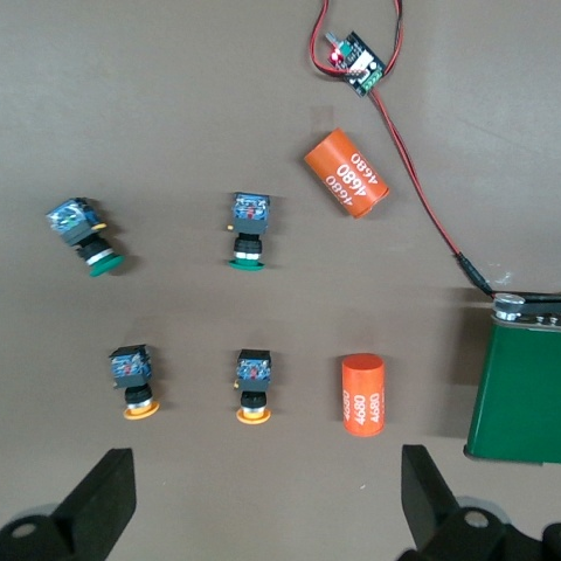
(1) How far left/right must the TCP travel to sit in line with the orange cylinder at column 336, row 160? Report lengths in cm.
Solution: right: 4.4 cm
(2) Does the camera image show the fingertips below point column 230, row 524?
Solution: no
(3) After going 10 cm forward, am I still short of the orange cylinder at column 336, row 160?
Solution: yes
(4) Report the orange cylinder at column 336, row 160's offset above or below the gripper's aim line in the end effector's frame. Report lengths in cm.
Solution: up: 15.6 cm
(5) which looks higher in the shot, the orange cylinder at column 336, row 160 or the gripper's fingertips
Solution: the orange cylinder at column 336, row 160
